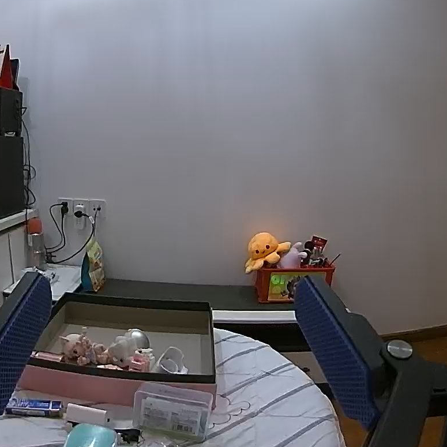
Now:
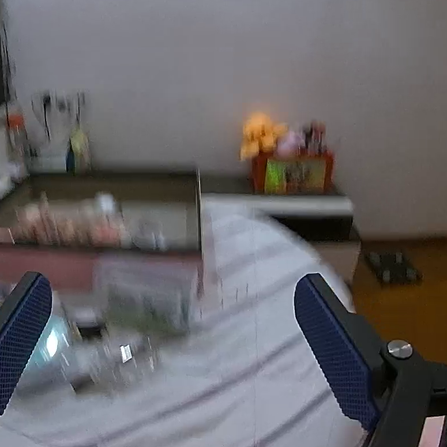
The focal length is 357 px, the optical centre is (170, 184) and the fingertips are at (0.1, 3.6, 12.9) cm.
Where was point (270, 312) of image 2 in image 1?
[267, 423]
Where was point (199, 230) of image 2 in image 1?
[212, 356]
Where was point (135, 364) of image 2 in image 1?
out of view
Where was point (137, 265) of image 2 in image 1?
[166, 389]
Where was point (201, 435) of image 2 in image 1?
out of view
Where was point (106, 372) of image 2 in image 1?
out of view
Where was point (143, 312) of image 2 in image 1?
[172, 426]
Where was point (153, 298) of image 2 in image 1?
[179, 415]
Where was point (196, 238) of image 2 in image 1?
[211, 368]
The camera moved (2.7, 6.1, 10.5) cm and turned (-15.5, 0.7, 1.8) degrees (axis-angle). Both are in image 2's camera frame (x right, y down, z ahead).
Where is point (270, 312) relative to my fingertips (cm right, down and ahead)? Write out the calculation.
Same point in image 1: (267, 423)
Lens distortion: too large to triangulate
Estimated depth: about 30.8 cm
Right of the camera: about 9.4 cm
Down from the camera: about 12.0 cm
Offset = (right, down, depth) - fingertips = (9.4, 12.0, 30.8) - (0.1, 3.6, 12.9) = (9.3, 8.4, 17.9) cm
Between the fingers? no
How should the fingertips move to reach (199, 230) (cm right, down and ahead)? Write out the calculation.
Same point in image 1: (212, 356)
Lens distortion: too large to triangulate
Estimated depth: about 36.4 cm
Right of the camera = (x - centre x) * depth / focal length = (199 - 170) * 36.4 / 357 = 3.0 cm
Down from the camera = (y - centre y) * depth / focal length = (230 - 184) * 36.4 / 357 = 4.7 cm
Offset = (right, down, depth) - fingertips = (3.0, 4.7, 36.4) - (0.1, 3.6, 12.9) = (2.9, 1.1, 23.5) cm
Between the fingers? no
